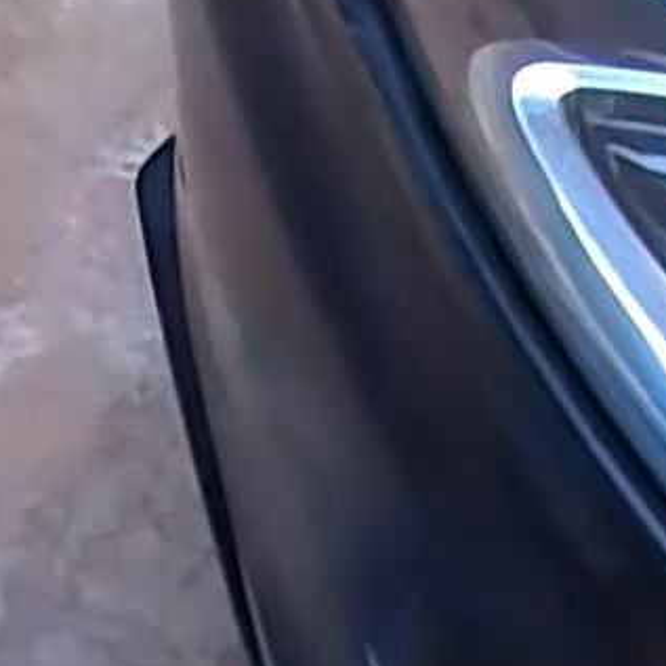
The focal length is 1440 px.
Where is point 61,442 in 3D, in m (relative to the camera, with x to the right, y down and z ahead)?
(-0.179, 0.071, 0.985)

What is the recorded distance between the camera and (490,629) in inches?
10.70

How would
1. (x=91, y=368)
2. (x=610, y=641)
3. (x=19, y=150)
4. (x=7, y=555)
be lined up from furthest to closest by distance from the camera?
(x=19, y=150)
(x=91, y=368)
(x=7, y=555)
(x=610, y=641)

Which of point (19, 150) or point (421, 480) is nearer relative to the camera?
point (421, 480)

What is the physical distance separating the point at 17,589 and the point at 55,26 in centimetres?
55.7

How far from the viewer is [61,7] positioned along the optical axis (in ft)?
4.21

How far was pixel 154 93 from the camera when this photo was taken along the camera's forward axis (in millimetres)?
1211

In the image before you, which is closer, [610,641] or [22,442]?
[610,641]

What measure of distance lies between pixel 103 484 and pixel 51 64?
436 millimetres

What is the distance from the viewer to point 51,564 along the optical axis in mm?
926

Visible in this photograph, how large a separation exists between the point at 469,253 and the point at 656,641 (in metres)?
0.08

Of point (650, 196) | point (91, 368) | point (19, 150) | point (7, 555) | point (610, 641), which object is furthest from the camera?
point (19, 150)

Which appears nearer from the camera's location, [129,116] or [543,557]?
[543,557]

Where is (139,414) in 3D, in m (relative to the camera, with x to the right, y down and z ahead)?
(-0.131, 0.055, 1.005)

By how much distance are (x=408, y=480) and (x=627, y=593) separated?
0.07m

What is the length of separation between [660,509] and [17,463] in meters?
0.79

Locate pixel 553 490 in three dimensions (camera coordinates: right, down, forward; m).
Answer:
(0.037, 0.026, 0.245)

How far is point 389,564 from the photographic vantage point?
306 mm

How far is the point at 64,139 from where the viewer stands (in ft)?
3.87

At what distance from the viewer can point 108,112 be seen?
3.920 ft

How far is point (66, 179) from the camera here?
1150mm

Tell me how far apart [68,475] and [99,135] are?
1.088 ft

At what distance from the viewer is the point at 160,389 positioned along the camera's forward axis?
101.4cm
